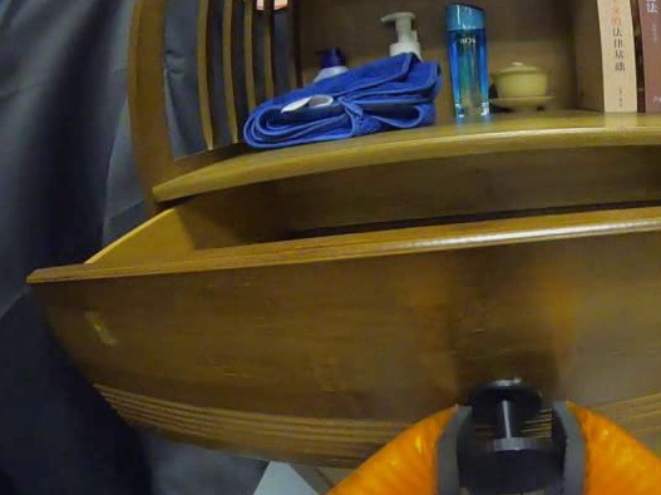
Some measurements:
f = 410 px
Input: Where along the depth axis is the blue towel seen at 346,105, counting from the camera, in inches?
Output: 14.4 inches
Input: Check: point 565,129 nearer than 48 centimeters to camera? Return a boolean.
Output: True
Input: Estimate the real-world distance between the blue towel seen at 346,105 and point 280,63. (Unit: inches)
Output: 11.5 inches
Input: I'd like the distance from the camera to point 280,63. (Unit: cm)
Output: 58.0 centimeters
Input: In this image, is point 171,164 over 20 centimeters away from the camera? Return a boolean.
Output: True
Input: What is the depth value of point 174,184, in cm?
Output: 35.1 centimeters
